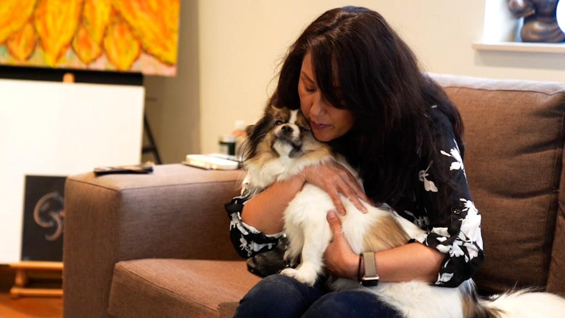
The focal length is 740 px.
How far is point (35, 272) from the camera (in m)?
3.170
